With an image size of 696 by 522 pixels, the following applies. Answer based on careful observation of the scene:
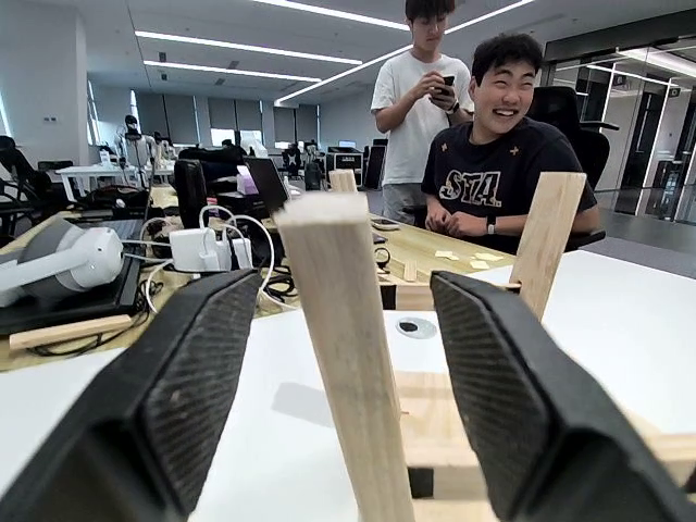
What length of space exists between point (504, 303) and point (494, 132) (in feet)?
3.68

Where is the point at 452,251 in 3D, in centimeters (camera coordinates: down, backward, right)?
(-5.5, -93.7, 30.3)

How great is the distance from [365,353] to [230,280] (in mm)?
46

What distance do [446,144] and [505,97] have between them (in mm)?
251

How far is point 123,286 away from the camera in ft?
1.88

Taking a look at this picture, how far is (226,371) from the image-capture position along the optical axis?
0.08 metres

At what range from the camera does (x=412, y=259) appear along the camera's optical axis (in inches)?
34.17

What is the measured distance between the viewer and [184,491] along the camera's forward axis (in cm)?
6.1

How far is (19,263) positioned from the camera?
1.532 feet

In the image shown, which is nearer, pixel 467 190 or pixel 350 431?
pixel 350 431

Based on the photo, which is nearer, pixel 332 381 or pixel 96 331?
pixel 332 381

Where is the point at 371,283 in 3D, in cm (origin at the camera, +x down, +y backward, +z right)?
(0.3, -9.1, 0.7)

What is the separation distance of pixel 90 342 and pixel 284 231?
50.4 cm

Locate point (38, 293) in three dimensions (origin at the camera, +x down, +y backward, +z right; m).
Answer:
(0.033, -0.481, -0.452)

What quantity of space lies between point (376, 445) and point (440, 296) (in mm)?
66

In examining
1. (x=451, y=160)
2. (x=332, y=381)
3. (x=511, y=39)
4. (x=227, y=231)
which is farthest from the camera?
(x=451, y=160)

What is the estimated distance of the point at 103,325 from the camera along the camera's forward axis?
470 millimetres

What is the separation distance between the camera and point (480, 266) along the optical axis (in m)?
0.81

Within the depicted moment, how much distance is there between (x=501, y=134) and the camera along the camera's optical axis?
3.368 feet

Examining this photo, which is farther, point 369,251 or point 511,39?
point 511,39

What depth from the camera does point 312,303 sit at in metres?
0.09

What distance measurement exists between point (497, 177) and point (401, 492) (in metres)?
1.09

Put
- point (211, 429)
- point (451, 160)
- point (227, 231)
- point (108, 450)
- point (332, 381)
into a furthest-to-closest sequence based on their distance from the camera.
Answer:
point (451, 160)
point (227, 231)
point (332, 381)
point (211, 429)
point (108, 450)
